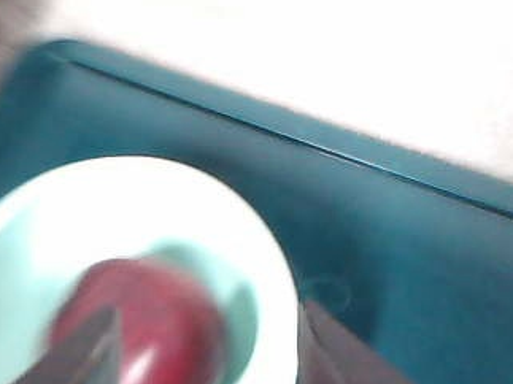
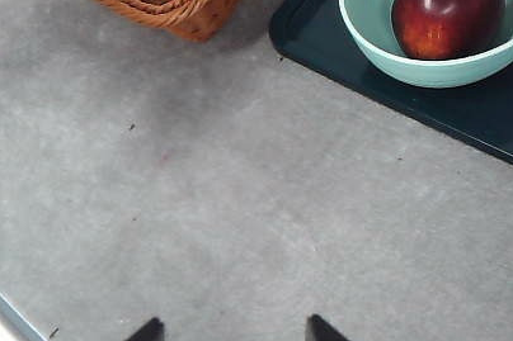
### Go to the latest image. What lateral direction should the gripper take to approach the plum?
Right

